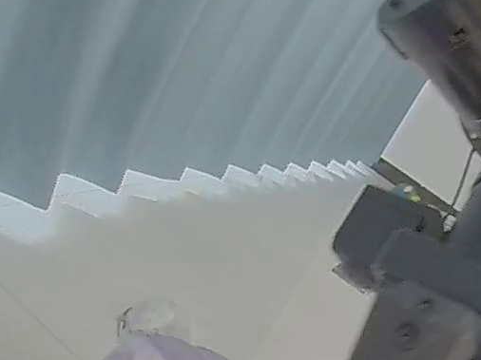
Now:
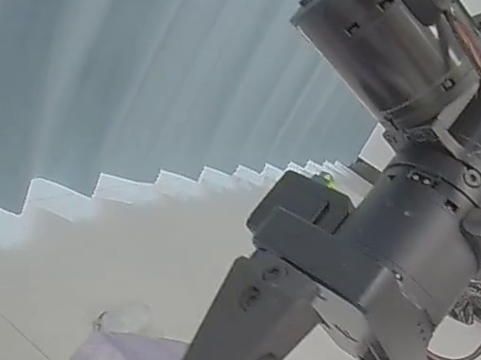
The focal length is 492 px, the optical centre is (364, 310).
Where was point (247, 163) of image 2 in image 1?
[272, 162]
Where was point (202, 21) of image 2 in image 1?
[230, 18]
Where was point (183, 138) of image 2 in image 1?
[209, 135]
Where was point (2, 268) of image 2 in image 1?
[28, 263]
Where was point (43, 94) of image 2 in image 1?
[71, 89]
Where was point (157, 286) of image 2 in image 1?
[183, 283]
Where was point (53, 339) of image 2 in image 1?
[80, 335]
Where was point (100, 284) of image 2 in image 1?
[126, 280]
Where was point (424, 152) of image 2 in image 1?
moved
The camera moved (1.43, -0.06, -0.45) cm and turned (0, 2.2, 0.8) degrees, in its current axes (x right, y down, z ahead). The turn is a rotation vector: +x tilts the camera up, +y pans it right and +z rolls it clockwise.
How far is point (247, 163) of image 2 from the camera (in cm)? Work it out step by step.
In image 1: (272, 162)
Lens distortion: too large to triangulate
Depth by eye ≈ 150.8 cm
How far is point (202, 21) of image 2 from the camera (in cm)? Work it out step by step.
In image 1: (230, 18)
Lens distortion: too large to triangulate
Depth by eye ≈ 87.9 cm
